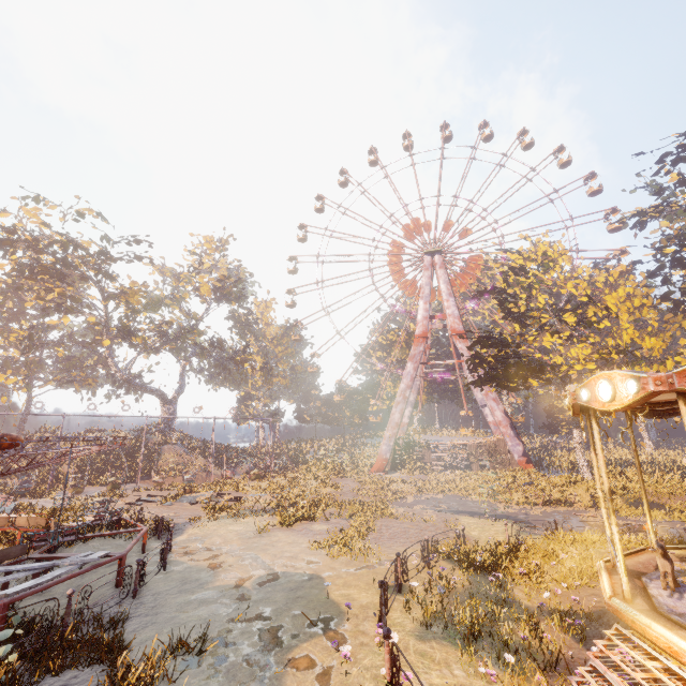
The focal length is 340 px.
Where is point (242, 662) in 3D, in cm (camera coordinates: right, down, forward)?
(-193, 615, 659)

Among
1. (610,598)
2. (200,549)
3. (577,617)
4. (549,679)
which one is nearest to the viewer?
(610,598)

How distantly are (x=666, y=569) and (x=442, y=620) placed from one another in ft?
14.7

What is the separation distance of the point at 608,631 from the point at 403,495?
21.9 meters

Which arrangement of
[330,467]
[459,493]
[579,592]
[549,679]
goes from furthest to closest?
[330,467] → [459,493] → [579,592] → [549,679]

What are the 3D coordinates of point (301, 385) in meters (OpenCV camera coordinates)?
(-9.17, 9.40, 76.19)

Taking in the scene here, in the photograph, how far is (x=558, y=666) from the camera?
688 cm

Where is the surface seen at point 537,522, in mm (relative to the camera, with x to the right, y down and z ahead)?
(10449, 9643, 18422)

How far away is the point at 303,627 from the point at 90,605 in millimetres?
6009

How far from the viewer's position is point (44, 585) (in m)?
8.02

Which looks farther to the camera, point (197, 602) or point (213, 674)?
point (197, 602)

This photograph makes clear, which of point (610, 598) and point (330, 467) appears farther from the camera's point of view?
point (330, 467)

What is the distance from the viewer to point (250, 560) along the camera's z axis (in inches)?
471

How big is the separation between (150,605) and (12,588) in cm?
300

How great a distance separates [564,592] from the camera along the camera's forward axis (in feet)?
31.4

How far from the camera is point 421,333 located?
40969mm

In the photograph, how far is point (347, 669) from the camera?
6316 mm

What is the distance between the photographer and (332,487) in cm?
2527

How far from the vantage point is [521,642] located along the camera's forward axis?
752cm

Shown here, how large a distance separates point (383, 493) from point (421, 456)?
14997mm

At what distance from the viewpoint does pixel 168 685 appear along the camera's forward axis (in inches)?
236

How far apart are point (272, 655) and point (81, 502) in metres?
23.0

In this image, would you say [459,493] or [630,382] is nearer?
[630,382]
